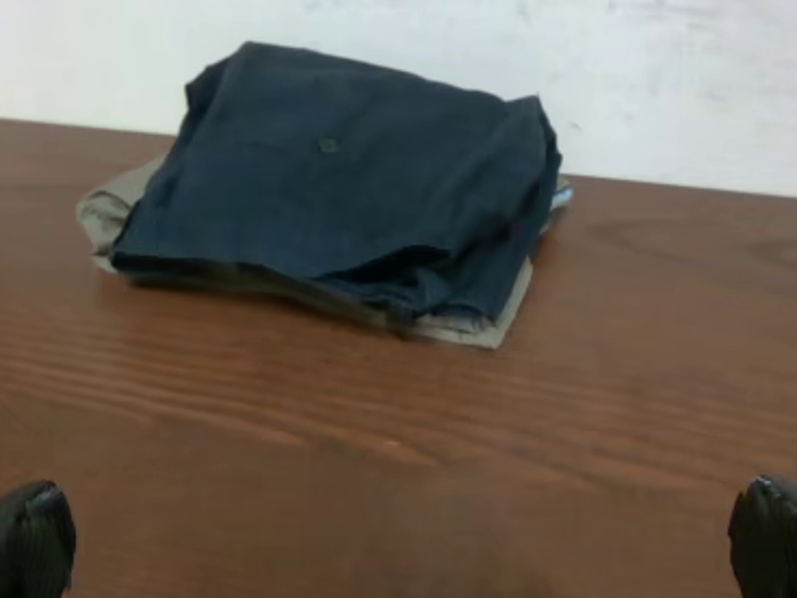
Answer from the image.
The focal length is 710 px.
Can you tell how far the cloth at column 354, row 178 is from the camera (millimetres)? 432 mm
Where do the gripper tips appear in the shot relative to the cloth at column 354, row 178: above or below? below
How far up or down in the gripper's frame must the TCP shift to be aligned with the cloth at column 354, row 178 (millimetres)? 69 mm down
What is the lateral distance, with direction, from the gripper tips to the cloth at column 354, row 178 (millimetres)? 31 mm left
